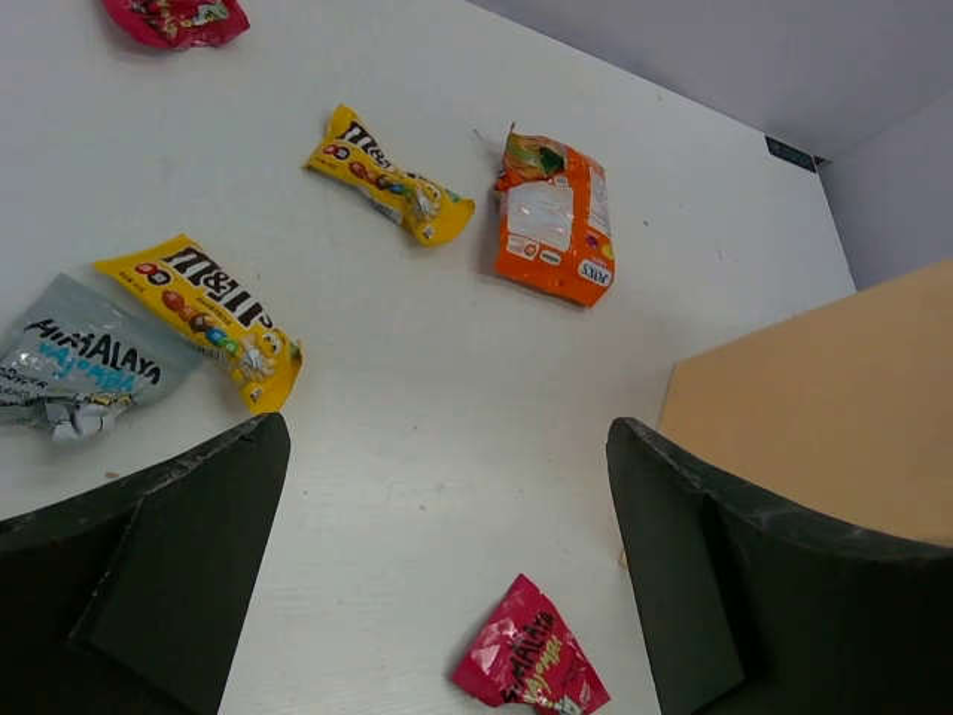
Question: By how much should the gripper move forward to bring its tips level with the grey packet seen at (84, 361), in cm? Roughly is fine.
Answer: I'd say 12 centimeters.

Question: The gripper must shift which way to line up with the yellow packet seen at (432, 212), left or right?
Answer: Pretty sure it's left.

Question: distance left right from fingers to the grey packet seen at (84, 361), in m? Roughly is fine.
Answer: 0.21 meters to the left to line up with the grey packet seen at (84, 361).

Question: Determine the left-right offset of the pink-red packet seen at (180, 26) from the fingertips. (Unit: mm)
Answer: Roughly 203 millimeters to the left.

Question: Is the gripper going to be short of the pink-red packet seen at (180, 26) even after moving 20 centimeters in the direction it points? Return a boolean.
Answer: True

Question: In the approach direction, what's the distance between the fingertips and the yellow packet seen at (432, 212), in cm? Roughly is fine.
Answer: Roughly 29 centimeters.

